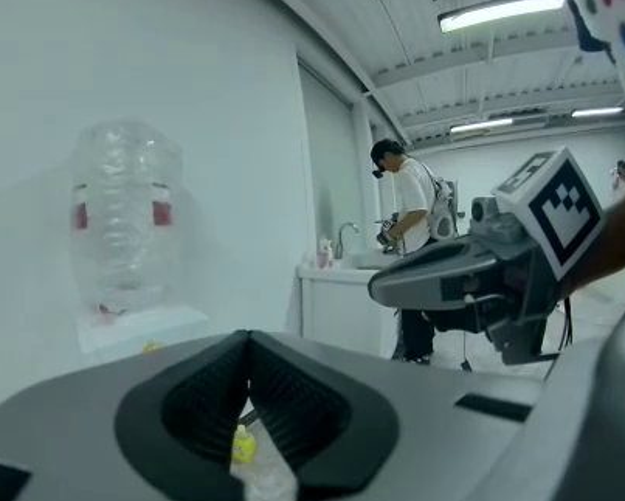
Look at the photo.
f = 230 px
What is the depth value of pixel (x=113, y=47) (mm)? 420 millimetres.
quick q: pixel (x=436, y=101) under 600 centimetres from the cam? Yep.
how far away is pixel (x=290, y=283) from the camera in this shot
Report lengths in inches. 52.2 inches.
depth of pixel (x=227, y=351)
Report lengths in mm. 97 millimetres.
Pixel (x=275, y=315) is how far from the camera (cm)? 121.1 centimetres.
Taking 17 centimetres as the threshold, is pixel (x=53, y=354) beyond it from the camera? Yep.
